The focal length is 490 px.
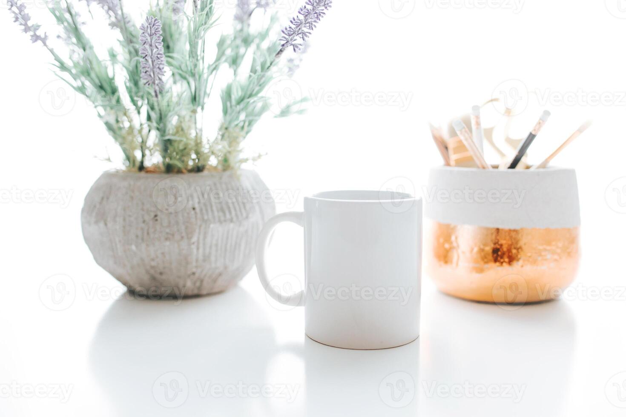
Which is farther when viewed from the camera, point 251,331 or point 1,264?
point 1,264

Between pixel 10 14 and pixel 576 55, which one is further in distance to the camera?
pixel 576 55

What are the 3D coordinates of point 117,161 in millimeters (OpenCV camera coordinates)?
(-243, -59, 613)

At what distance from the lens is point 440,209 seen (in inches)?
23.8

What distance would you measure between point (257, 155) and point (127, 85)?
174mm

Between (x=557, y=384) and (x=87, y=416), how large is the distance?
14.4 inches

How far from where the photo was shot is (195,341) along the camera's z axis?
0.49 m

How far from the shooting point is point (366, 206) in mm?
447

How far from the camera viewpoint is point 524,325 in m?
0.53

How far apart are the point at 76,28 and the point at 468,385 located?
0.56 meters

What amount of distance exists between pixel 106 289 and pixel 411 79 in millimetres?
620

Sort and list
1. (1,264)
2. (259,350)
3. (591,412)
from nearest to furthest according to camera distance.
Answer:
(591,412) → (259,350) → (1,264)

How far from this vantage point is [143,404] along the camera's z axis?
369 millimetres

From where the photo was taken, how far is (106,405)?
0.37 m

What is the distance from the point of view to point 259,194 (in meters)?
0.62

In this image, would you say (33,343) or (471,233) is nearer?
(33,343)

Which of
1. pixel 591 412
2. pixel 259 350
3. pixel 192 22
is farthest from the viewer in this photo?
pixel 192 22

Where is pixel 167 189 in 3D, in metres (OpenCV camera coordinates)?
(-0.17, -0.02, 0.56)

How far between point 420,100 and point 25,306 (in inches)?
28.0

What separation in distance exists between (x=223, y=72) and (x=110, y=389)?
1.36 feet

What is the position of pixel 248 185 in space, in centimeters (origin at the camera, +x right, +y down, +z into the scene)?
(-8, -3, 61)

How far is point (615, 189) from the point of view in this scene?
83 centimetres

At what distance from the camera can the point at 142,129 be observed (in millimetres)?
581
